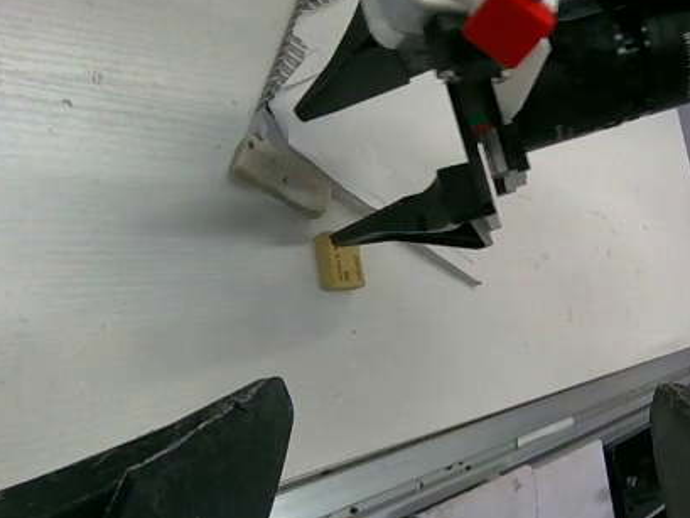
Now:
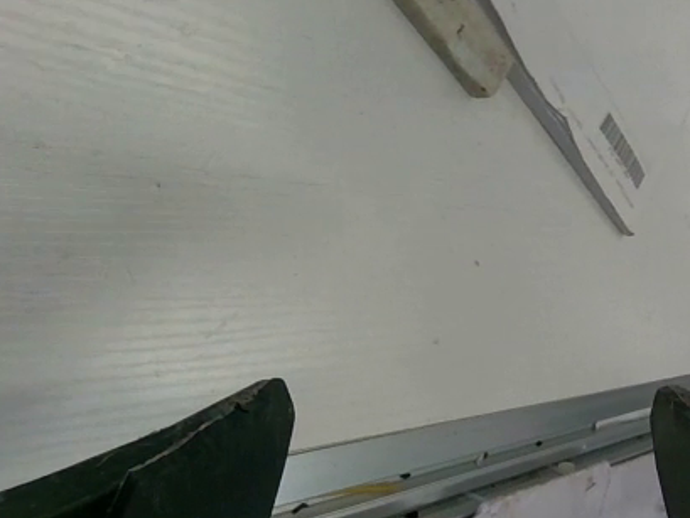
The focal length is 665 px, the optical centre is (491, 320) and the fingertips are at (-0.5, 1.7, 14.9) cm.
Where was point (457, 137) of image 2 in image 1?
[307, 248]
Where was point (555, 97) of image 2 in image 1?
[375, 201]
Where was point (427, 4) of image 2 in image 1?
[256, 170]
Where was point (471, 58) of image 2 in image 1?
[299, 194]
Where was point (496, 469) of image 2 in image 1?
[432, 492]
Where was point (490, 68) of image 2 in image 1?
[315, 196]
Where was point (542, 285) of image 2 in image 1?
[415, 338]
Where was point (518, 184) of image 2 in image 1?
[368, 268]
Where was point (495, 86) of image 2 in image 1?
[323, 207]
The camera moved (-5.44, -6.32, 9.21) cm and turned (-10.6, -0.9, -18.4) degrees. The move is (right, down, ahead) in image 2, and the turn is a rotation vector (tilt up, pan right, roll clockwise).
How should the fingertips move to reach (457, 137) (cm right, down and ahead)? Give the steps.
Same point in image 1: (307, 248)
Lens distortion: small
With the camera's turn undone = (307, 248) rotated by (10.6, 0.9, 18.4) degrees = (363, 66)
Parallax in x = 363 − 457 = -94 px
Pixels from centre = 363 − 491 = -128 px
Depth = (focal length × move right − pixels from centre × move ahead) / parallax = (665 × (-5.44) − (-128) × 9.21) / (-94) = (-3617.6 − (-1178.88)) / (-94) = -2438.72 / (-94) = 25.9 cm
Right of the camera = (x − centre x) × depth / focal length = (457 − 491) × 25.9 / 665 = -1.3 cm
Down from the camera = (y − centre y) × depth / focal length = (137 − 320) × 25.9 / 665 = -7.1 cm
Offset = (right, down, depth) − fingertips = (-1.3, -7.1, 25.9) − (-0.5, 1.7, 14.9) = (-0.8, -8.8, 11.0) cm
If I closed now, would that point be between the fingertips? no
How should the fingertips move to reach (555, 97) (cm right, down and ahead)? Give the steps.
Same point in image 1: (375, 201)
Lens distortion: small
With the camera's turn undone = (375, 201) rotated by (10.6, 0.9, 18.4) degrees = (445, 39)
Parallax in x = 445 − 555 = -110 px
Pixels from centre = 445 − 491 = -46 px
Depth = (focal length × move right − pixels from centre × move ahead) / parallax = (665 × (-5.44) − (-46) × 9.21) / (-110) = (-3617.6 − (-423.66)) / (-110) = -3193.94 / (-110) = 29.0 cm
Right of the camera = (x − centre x) × depth / focal length = (555 − 491) × 29.0 / 665 = 2.8 cm
Down from the camera = (y − centre y) × depth / focal length = (97 − 320) × 29.0 / 665 = -9.7 cm
Offset = (right, down, depth) − fingertips = (2.8, -9.7, 29.0) − (-0.5, 1.7, 14.9) = (3.3, -11.4, 14.1) cm
If I closed now, would that point be between the fingertips? no
